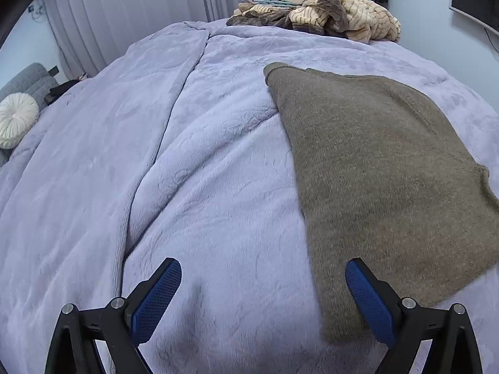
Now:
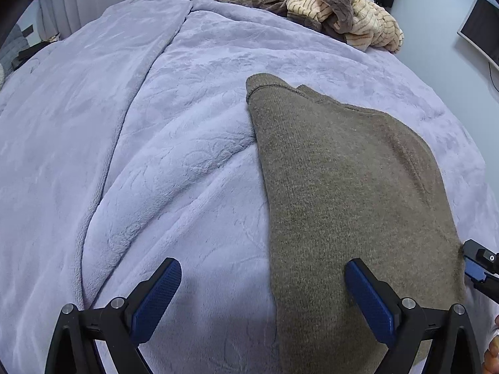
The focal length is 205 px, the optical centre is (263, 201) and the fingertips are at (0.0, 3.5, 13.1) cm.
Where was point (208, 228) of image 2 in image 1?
[243, 168]
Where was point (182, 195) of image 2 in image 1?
[221, 150]
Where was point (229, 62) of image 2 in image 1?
[249, 65]
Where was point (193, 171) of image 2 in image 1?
[230, 132]
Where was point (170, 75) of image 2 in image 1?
[204, 80]
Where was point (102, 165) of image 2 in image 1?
[154, 143]
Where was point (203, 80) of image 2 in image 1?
[231, 80]
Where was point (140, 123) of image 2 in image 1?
[184, 114]
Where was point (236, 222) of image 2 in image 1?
[267, 163]
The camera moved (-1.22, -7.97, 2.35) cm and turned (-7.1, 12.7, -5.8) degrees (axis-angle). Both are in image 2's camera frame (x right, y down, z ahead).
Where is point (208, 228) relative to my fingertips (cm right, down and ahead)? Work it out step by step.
Same point in image 1: (243, 168)
Lens distortion: small
Corrected for the turn = (243, 168) rotated by (7.1, -12.7, 5.8) degrees = (199, 135)
Shift in y = 135 - 228 = -93 px
Pixels from centre = 135 - 201 = -66 px
Depth = (focal length × move down - pixels from centre × move ahead) / shift = (205 × (-7.97) - (-66) × 2.35) / (-93) = (-1633.85 - (-155.1)) / (-93) = -1478.75 / (-93) = 15.9 cm
Right of the camera = (x - centre x) × depth / focal length = (208 - 263) × 15.9 / 205 = -4.3 cm
Down from the camera = (y - centre y) × depth / focal length = (228 - 201) × 15.9 / 205 = 2.1 cm
Offset = (right, down, depth) - fingertips = (-4.3, 2.1, 15.9) - (0.0, 3.5, 13.1) = (-4.3, -1.4, 2.8) cm
Is that point where the fingertips would close? no
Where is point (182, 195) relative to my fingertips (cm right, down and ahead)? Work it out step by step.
Same point in image 1: (221, 150)
Lens distortion: small
Corrected for the turn = (221, 150) rotated by (7.1, -12.7, 5.8) degrees = (175, 110)
Shift in y = 110 - 195 = -85 px
Pixels from centre = 110 - 201 = -91 px
Depth = (focal length × move down - pixels from centre × move ahead) / shift = (205 × (-7.97) - (-91) × 2.35) / (-85) = (-1633.85 - (-213.85)) / (-85) = -1420 / (-85) = 16.7 cm
Right of the camera ≈ -7.0 cm
Down from the camera ≈ -0.6 cm
Offset = (right, down, depth) - fingertips = (-7.0, -0.6, 16.7) - (0.0, 3.5, 13.1) = (-7.0, -4.1, 3.6) cm
Is that point where the fingertips would close? no
